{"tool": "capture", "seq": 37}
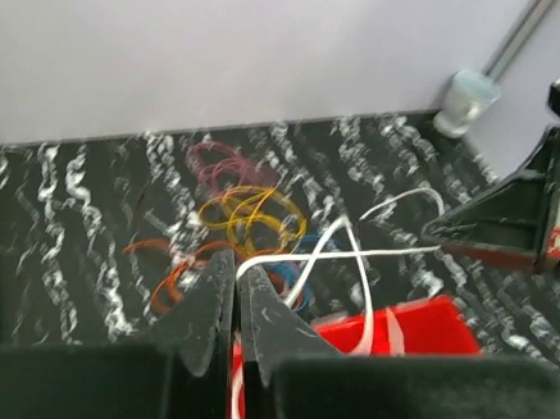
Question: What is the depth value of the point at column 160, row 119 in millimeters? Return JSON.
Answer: {"estimate_mm": 779}

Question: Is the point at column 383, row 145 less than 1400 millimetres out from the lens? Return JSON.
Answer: {"estimate": true}

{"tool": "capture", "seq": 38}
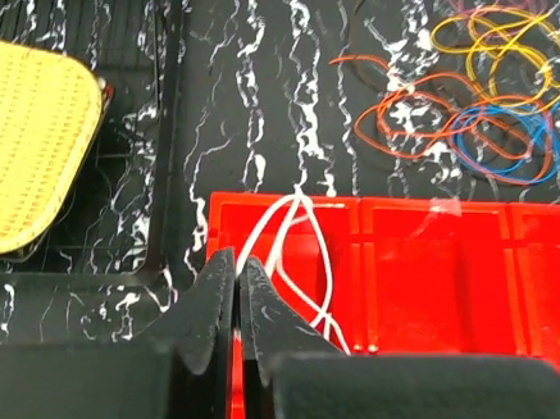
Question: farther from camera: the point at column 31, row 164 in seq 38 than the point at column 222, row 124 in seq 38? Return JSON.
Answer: {"estimate": false}

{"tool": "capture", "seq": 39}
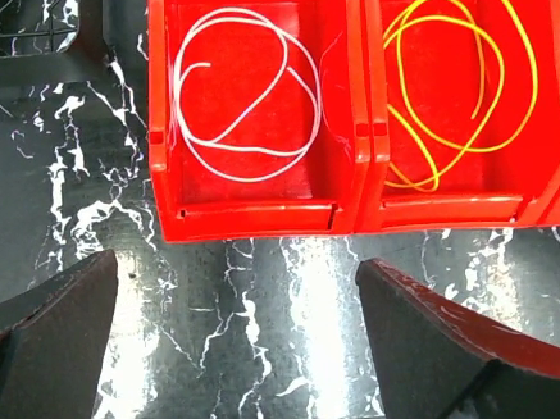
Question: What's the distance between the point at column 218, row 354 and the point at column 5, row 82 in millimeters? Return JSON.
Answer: {"estimate_mm": 226}

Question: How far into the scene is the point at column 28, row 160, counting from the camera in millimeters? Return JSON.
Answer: {"estimate_mm": 331}

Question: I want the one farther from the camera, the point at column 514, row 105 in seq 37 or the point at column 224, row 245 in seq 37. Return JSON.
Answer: {"estimate": "point at column 514, row 105 in seq 37"}

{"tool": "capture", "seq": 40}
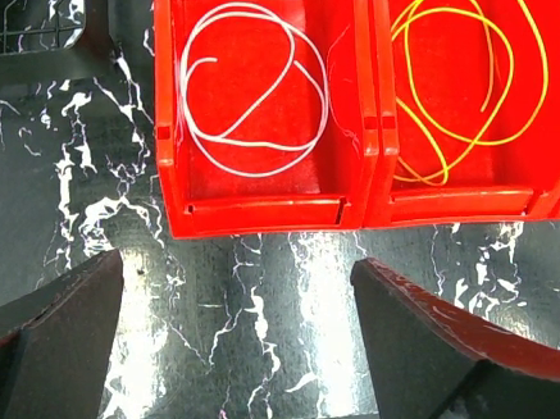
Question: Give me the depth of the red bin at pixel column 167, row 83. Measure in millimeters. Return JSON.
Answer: {"estimate_mm": 264}

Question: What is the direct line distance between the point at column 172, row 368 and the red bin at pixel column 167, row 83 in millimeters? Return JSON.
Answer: {"estimate_mm": 187}

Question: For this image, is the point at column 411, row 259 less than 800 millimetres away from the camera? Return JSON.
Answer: {"estimate": true}

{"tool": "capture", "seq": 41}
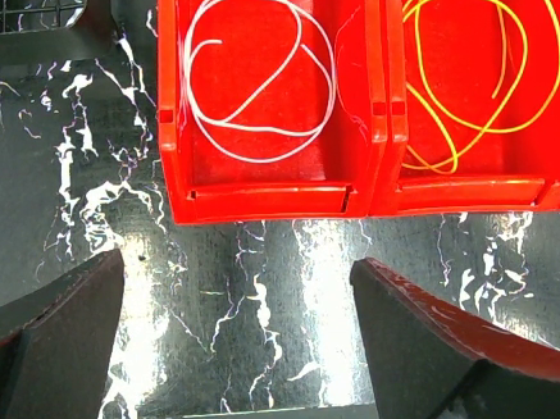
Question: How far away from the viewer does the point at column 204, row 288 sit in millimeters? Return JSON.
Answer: {"estimate_mm": 332}

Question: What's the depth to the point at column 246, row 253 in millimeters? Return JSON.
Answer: {"estimate_mm": 336}

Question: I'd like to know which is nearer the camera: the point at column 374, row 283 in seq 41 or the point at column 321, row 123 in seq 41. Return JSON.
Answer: {"estimate": "point at column 374, row 283 in seq 41"}

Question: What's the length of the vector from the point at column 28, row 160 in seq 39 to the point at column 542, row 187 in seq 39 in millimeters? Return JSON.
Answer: {"estimate_mm": 332}

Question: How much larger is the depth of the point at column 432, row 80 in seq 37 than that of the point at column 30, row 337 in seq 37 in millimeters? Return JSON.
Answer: {"estimate_mm": 399}

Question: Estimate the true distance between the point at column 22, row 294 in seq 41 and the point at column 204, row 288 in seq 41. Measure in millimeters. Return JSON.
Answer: {"estimate_mm": 121}

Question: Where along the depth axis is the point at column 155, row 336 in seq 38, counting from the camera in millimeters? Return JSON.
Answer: {"estimate_mm": 84}

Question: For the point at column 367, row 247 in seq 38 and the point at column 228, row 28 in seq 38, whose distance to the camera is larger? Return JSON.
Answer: {"estimate": "point at column 228, row 28 in seq 38"}

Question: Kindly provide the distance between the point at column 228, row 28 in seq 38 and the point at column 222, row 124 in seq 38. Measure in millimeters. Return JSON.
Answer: {"estimate_mm": 121}

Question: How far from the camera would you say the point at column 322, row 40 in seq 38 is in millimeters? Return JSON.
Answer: {"estimate_mm": 552}

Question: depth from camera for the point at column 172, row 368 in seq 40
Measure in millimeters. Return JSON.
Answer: {"estimate_mm": 332}

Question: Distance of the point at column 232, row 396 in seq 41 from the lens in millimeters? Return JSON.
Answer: {"estimate_mm": 331}

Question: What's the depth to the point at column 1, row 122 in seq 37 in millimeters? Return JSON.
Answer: {"estimate_mm": 671}

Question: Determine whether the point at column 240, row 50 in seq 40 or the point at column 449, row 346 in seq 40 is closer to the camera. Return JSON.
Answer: {"estimate": "point at column 449, row 346 in seq 40"}

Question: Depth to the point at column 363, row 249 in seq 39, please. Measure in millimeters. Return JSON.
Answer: {"estimate_mm": 353}

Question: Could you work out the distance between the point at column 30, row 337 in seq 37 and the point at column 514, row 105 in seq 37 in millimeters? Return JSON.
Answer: {"estimate_mm": 889}

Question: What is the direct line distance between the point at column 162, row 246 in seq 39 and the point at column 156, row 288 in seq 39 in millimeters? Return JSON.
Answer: {"estimate_mm": 29}

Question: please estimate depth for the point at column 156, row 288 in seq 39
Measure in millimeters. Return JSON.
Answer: {"estimate_mm": 335}

